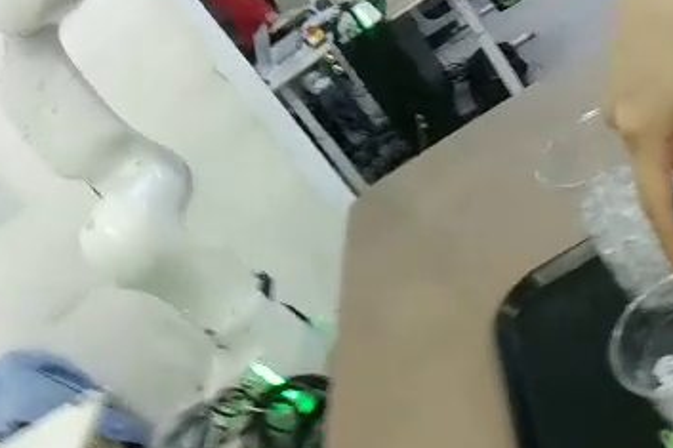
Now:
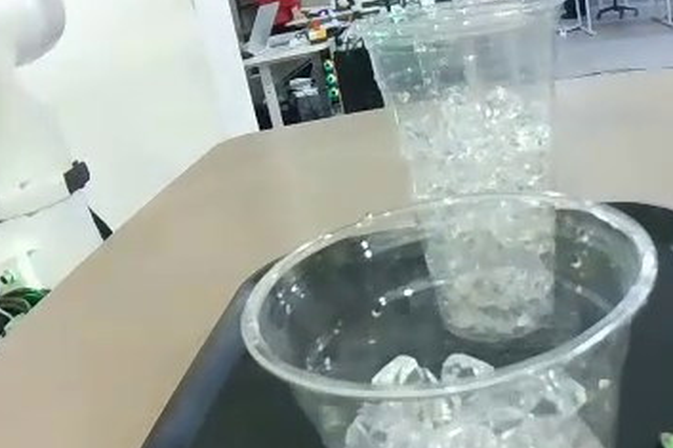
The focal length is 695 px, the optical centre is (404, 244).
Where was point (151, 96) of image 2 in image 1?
[219, 165]
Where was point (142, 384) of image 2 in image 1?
[481, 420]
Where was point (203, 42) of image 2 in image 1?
[243, 101]
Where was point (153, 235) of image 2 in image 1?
[377, 310]
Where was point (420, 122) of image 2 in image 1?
[605, 222]
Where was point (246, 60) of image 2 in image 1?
[264, 84]
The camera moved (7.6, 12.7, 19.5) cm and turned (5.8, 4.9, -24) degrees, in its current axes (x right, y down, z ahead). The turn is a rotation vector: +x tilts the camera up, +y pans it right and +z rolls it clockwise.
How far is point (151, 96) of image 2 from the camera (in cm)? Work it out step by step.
Same point in image 1: (219, 165)
Lens distortion: too large to triangulate
Depth by eye ≈ 175.6 cm
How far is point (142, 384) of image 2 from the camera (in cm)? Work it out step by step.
Same point in image 1: (481, 420)
Lens distortion: too large to triangulate
Depth by eye ≈ 33.0 cm
